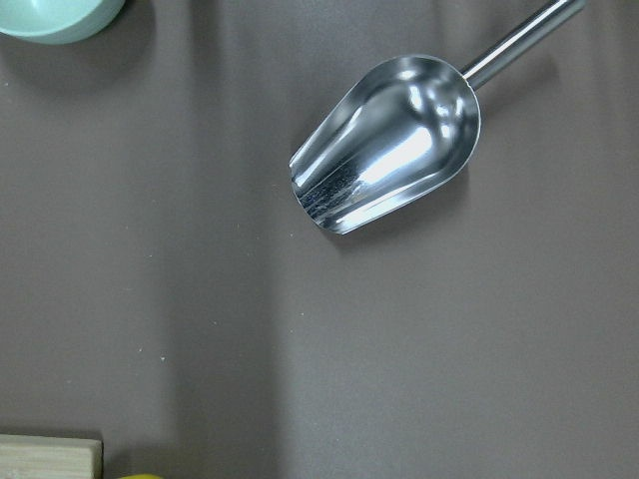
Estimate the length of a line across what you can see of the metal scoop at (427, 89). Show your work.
Physical size: about 8.4 cm
Opposite edges: (396, 58), (478, 140)
Apparent size = sqrt((478 - 396)^2 + (140 - 58)^2) = 116 px
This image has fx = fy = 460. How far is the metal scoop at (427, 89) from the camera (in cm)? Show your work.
Distance from the camera = focal length * physical size / apparent size = 460 * 8.4 / 116 = 33.3 cm
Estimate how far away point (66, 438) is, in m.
0.370
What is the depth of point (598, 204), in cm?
36.5
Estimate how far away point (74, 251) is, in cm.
38.2
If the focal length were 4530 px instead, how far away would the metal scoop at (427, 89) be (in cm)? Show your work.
Distance from the camera = focal length * physical size / apparent size = 4530 * 8.4 / 116 = 328.0 cm
